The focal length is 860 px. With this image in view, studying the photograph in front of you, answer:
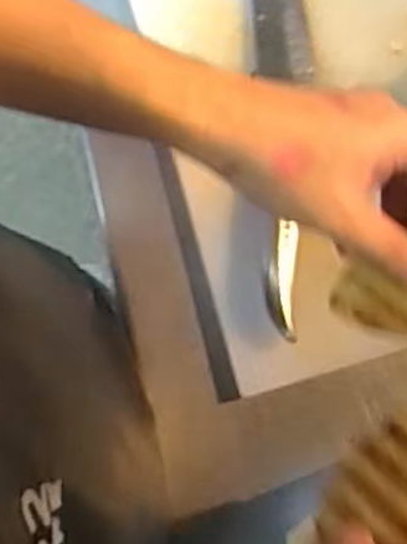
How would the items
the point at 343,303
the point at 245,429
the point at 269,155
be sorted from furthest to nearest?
the point at 245,429, the point at 343,303, the point at 269,155

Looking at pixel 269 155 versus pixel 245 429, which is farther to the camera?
pixel 245 429

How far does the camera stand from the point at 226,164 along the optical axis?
394mm

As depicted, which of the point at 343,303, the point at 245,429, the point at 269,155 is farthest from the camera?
the point at 245,429

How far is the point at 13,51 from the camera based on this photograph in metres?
0.397

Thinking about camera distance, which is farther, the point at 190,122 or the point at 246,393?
the point at 246,393

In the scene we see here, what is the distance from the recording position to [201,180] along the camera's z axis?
0.584 m

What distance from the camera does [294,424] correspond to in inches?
22.76

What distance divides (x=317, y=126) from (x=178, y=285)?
0.235 m

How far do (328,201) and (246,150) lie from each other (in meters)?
0.044

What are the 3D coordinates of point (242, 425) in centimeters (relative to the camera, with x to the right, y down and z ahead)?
(2.6, 9.9, 58.1)

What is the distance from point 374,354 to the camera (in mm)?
564

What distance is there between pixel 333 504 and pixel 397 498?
0.037 meters

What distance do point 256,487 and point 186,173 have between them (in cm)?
20.9

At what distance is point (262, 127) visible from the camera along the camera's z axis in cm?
38.6

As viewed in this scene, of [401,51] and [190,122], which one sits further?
[401,51]

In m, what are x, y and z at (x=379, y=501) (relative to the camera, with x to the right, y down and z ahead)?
(0.087, 0.111, 0.434)

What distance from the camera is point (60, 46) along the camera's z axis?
15.34 inches

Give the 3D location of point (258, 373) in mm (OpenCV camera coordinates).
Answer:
(37, 66, 581)

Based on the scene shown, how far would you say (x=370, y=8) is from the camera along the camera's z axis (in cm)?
61.3

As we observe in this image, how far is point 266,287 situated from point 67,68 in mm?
241

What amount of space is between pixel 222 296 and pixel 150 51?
231 mm

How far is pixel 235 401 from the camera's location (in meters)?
0.585
